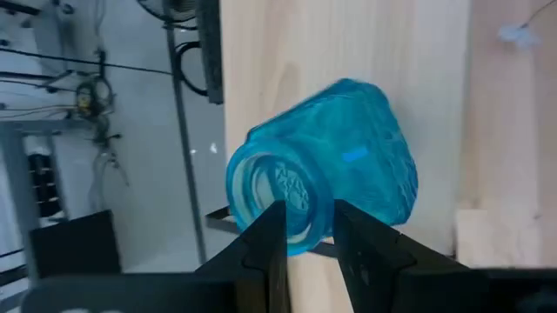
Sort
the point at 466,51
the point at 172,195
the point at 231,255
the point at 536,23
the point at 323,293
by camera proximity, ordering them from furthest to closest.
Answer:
the point at 172,195 → the point at 323,293 → the point at 536,23 → the point at 466,51 → the point at 231,255

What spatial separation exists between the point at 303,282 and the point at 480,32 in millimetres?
386

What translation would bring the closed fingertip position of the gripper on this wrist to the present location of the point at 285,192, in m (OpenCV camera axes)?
(-0.008, -0.006, 0.005)

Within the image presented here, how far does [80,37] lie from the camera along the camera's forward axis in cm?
212.9

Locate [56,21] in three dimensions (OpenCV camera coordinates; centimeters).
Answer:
(-169.7, -104.4, 210.5)

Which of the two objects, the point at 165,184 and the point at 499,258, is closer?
the point at 499,258

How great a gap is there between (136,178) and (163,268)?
0.673 m

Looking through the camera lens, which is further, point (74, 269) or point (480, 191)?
point (74, 269)

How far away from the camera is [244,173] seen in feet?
0.382

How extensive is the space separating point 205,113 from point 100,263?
1.502 m

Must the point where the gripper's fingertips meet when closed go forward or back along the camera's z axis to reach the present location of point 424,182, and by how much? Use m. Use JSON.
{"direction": "forward", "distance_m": 0.082}

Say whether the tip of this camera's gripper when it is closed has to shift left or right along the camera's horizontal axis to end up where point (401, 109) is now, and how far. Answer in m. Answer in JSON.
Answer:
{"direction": "right", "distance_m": 0.073}

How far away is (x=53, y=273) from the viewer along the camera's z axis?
1.858 metres

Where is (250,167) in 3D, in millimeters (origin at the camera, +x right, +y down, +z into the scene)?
(-13, 3, 116)

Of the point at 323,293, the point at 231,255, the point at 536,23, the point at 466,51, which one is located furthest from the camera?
the point at 323,293

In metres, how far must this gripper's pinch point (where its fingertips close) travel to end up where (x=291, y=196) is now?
0.008

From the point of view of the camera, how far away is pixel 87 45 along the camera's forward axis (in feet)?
6.885

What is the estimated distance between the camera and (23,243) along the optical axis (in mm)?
1802

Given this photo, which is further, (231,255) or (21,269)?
(21,269)

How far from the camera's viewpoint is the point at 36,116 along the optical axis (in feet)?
6.874

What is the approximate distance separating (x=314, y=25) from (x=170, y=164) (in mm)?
1767

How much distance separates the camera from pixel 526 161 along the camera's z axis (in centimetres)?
27.6

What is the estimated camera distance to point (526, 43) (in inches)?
10.42

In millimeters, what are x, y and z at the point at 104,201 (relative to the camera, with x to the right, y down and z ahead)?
(-1431, 342, 2274)

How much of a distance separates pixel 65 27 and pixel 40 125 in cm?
80.3

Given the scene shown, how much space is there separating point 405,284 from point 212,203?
5.549 feet

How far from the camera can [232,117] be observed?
26.7 cm
